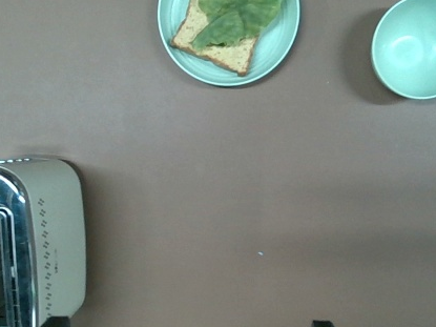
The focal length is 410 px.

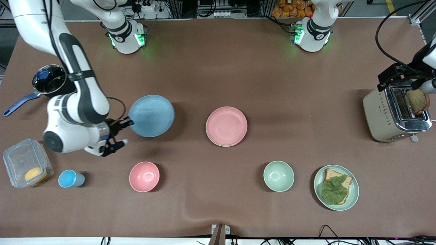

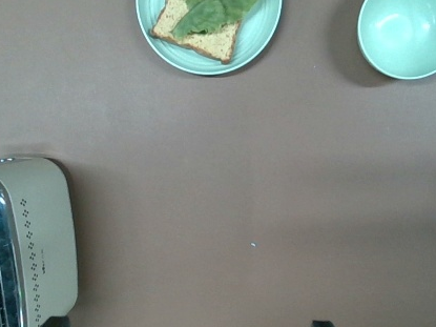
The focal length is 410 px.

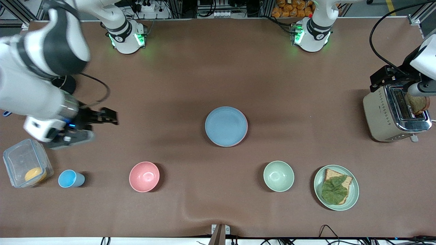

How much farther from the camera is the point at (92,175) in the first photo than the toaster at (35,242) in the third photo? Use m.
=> 0.139 m
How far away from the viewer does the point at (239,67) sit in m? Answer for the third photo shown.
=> 0.567 m
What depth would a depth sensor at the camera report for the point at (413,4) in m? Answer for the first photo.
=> 0.550 m
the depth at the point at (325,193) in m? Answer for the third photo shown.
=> 0.598 m
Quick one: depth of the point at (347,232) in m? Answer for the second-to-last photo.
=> 0.601 m
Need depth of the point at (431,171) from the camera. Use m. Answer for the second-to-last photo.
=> 0.587 m
